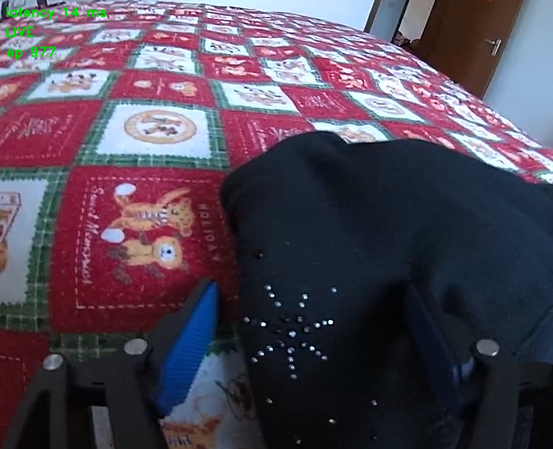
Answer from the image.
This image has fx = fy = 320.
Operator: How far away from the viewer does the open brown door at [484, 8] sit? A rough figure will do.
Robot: I'd say 1718 mm.
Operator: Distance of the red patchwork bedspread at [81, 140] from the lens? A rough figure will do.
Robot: It's roughly 166 mm from the lens.
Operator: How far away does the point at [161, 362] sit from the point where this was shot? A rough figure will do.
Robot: Its depth is about 69 mm.
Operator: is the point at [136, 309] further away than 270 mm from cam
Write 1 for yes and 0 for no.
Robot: 0
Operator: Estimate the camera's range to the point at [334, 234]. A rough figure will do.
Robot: Its depth is about 125 mm.
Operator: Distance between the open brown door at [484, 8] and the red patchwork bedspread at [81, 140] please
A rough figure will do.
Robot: I get 2982 mm.
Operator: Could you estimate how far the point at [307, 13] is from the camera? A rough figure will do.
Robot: It's roughly 1998 mm from the lens.
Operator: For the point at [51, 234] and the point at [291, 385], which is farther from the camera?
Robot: The point at [51, 234], it's more distant.
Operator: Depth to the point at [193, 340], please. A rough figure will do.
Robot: It's 86 mm away.
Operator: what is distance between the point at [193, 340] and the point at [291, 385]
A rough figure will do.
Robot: About 35 mm apart.
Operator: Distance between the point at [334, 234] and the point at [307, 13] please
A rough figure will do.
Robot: It comes to 2481 mm.
